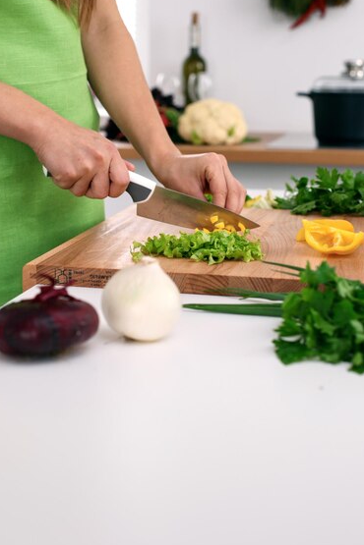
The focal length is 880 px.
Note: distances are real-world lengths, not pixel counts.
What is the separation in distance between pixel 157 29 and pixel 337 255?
8.76 ft

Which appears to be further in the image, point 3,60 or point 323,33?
point 323,33

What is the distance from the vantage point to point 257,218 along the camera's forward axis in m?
1.51

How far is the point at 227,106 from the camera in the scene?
122 inches

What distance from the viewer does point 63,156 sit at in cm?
118

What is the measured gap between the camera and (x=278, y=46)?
3.53 metres

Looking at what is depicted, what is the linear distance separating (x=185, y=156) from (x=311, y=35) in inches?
85.8

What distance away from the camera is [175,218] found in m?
1.32

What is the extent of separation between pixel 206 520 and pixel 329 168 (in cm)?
238

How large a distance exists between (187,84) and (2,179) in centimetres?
235

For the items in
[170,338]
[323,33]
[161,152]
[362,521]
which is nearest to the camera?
[362,521]

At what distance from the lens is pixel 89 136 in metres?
1.19

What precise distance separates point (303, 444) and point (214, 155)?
0.81 metres

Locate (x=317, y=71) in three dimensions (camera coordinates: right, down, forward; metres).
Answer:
(0.54, -0.81, 3.51)

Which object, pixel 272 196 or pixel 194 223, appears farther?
pixel 272 196

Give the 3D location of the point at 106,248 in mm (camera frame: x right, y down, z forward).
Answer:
(-107, -34, 1249)

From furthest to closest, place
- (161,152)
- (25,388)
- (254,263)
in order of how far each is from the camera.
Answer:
1. (161,152)
2. (254,263)
3. (25,388)

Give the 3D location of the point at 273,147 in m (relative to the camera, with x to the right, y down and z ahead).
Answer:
(0.31, -0.42, 2.94)

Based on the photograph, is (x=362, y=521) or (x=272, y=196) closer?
(x=362, y=521)

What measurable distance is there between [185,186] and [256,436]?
828mm

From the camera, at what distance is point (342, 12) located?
344cm

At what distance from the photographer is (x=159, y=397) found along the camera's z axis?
0.77 m

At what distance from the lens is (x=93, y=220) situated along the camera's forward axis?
1582mm
